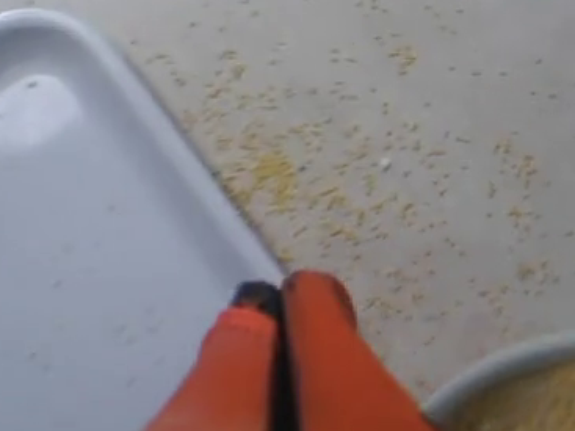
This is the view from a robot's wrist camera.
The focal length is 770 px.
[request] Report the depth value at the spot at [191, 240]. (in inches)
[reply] Roughly 9.2 in
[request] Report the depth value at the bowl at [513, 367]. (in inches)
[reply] Roughly 7.2 in
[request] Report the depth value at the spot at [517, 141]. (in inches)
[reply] Roughly 9.3 in
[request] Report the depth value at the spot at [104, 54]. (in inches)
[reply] Roughly 9.3 in
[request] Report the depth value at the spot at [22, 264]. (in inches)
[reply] Roughly 9.3 in
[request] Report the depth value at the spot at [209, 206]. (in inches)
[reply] Roughly 9.1 in
